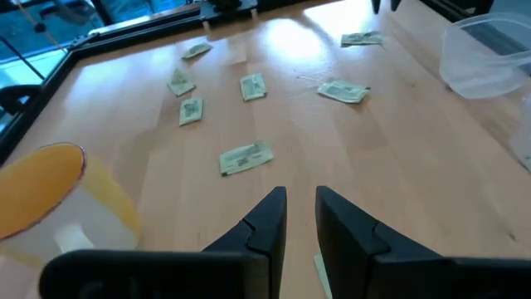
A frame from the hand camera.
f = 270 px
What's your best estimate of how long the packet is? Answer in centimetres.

roughly 6.2 centimeters

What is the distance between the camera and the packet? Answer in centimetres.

roughly 31.2 centimeters

